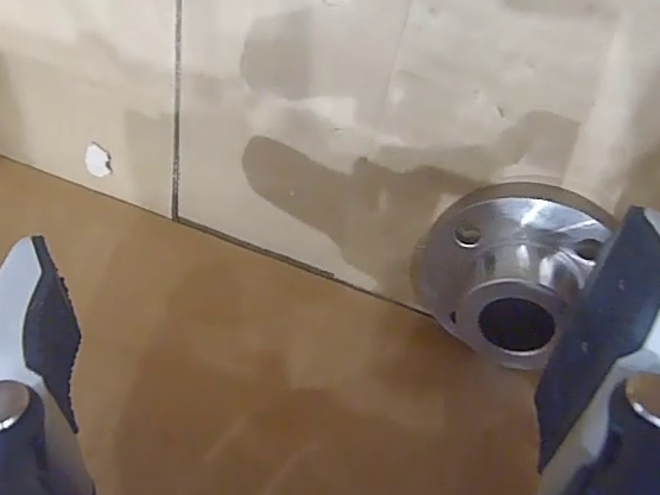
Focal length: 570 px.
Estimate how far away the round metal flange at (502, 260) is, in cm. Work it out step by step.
Actual size ≈ 5.1 cm
Edges: (461, 340), (543, 185)
Apparent size = √((543 - 461)² + (340 - 185)²) = 175 px
Depth = focal length · actual size / apparent size = 570 · 5.1 / 175 = 16.6 cm
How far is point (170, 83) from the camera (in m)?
0.172
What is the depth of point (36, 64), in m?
0.184
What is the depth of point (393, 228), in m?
0.174
